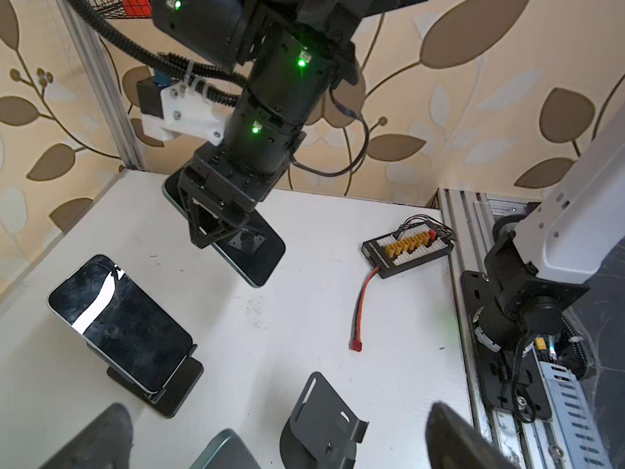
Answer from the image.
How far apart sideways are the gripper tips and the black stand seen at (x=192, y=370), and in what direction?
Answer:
11.3 cm left, more or less.
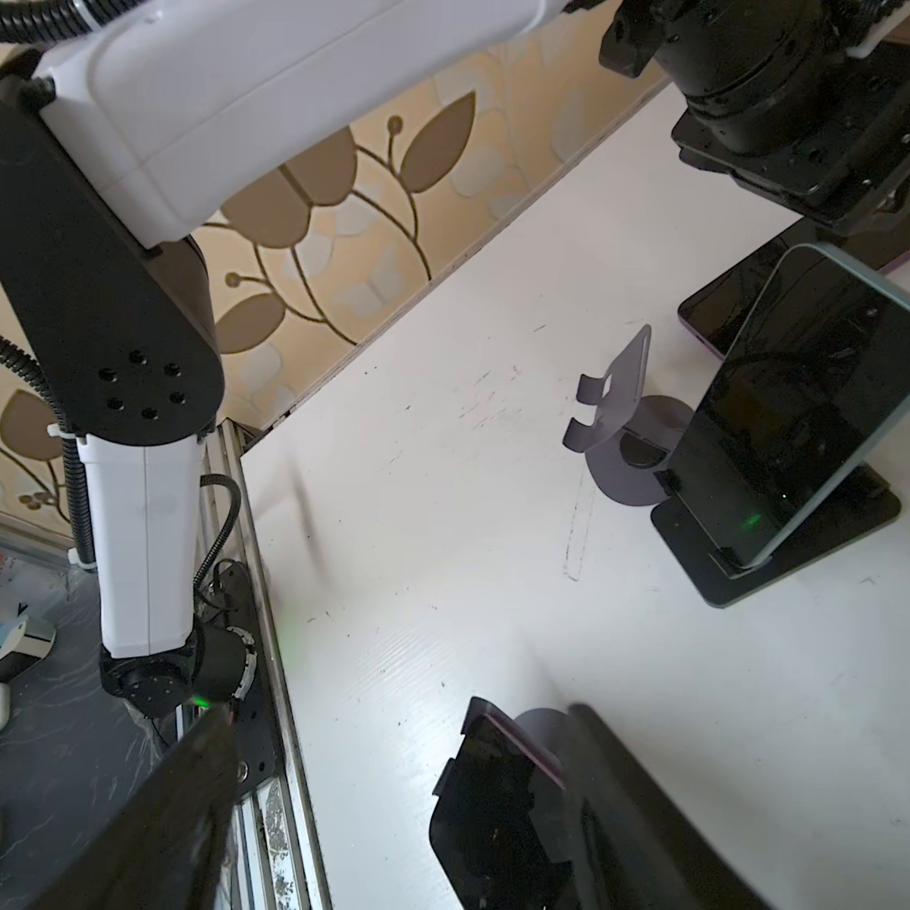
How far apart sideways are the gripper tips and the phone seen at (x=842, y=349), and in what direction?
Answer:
17.6 cm right, more or less.
